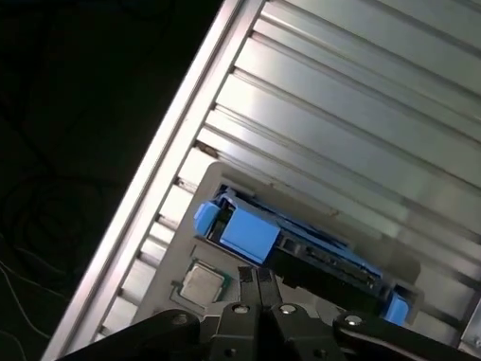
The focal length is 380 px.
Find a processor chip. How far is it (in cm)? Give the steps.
Location: (203, 283)
Edge pixels: (185, 277), (219, 294)
Size in pixels = √((219 - 185)² + (294 - 277)²) = 38 px
Actual size ≈ 3.5 cm
Depth = focal length · actual size / size in pixels = 380 · 3.5 / 38 = 35.0 cm
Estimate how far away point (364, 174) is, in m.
0.354
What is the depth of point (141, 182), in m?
0.359
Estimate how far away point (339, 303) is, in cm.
19.7
